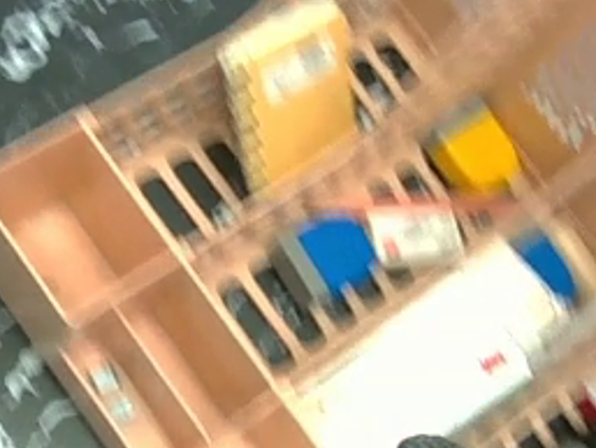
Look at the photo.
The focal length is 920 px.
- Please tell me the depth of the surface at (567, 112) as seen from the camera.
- approximately 22.0 in
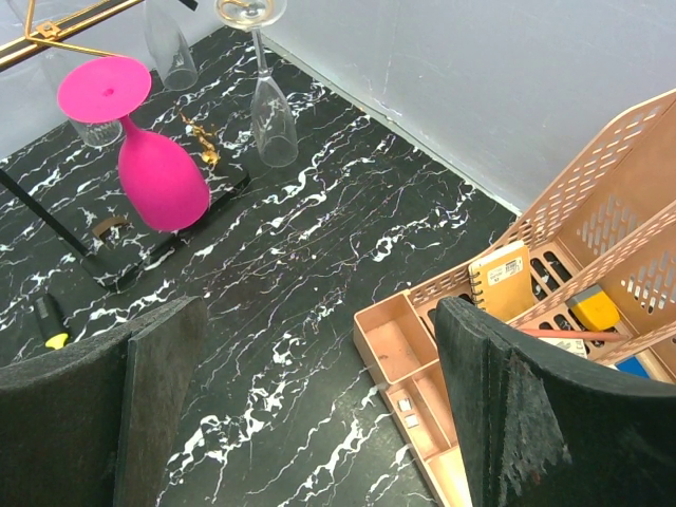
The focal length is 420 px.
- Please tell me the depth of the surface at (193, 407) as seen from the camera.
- approximately 19.4 in
